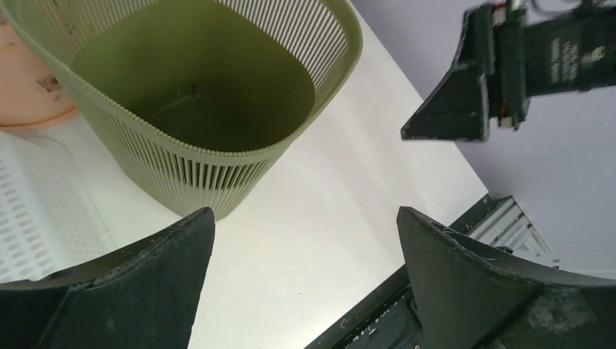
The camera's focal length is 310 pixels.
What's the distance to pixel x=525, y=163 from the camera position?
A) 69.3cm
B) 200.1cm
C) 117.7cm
A) 69.3cm
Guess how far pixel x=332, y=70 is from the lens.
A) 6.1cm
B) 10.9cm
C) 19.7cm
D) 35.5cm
D) 35.5cm
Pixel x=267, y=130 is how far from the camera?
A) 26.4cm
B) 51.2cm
B) 51.2cm
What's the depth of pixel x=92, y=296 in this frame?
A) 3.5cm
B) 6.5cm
B) 6.5cm
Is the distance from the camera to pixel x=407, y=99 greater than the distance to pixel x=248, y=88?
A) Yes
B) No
A) Yes
